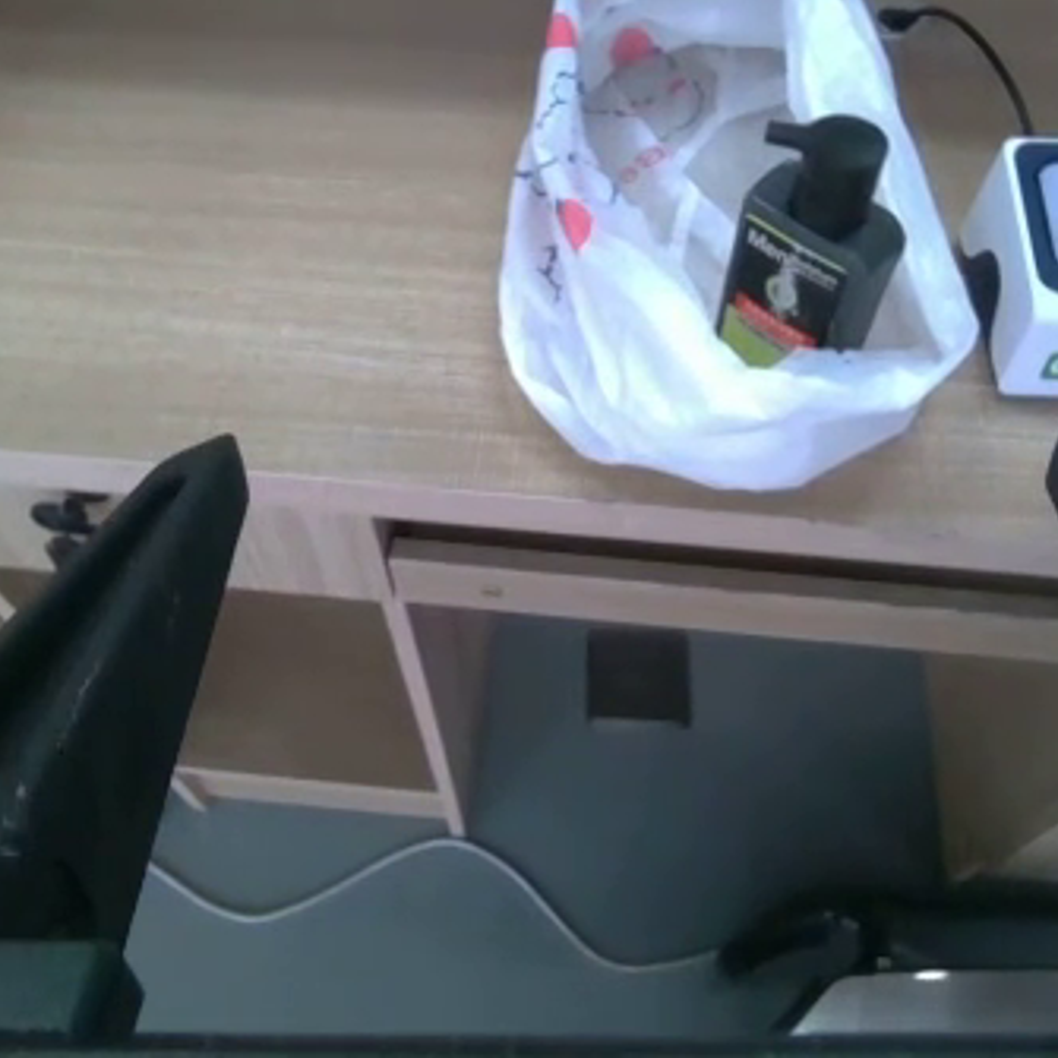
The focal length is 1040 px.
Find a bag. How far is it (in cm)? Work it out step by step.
Pixel: (623, 206)
Opposite edges: (501, 274), (911, 137)
Size in pixels = √((911 - 501)² + (274 - 137)²) = 432 px
True size ≈ 19.6 cm
Distance = focal length · true size / size in pixels = 1040 · 19.6 / 432 = 47.2 cm
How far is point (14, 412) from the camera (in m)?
0.472
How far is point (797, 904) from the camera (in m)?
1.033
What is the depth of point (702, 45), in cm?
59.9
